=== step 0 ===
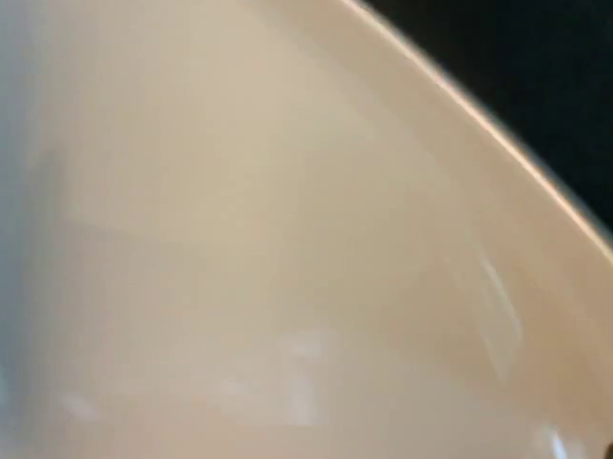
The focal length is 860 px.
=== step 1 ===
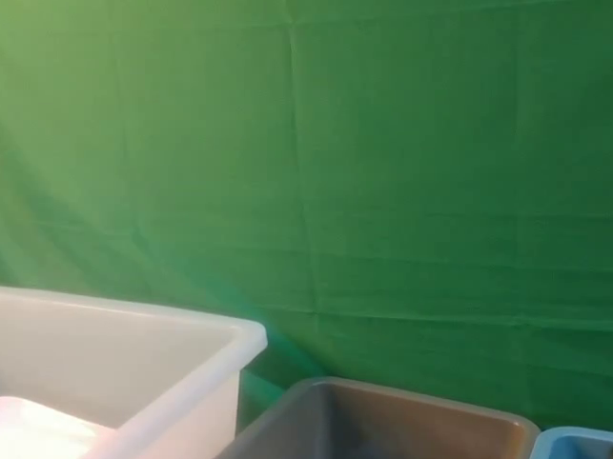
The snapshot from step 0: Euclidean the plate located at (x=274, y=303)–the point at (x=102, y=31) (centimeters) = 7.7
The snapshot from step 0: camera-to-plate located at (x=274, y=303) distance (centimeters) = 20.3
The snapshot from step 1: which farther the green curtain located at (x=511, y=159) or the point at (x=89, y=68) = point at (x=89, y=68)
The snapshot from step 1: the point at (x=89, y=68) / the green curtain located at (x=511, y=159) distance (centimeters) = 40.4
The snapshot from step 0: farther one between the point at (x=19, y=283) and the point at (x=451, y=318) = point at (x=19, y=283)
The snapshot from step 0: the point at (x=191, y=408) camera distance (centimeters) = 22.3
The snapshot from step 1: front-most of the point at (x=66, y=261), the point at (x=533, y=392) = point at (x=533, y=392)
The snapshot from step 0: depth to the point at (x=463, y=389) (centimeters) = 16.3
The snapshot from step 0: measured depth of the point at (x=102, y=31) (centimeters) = 21.4
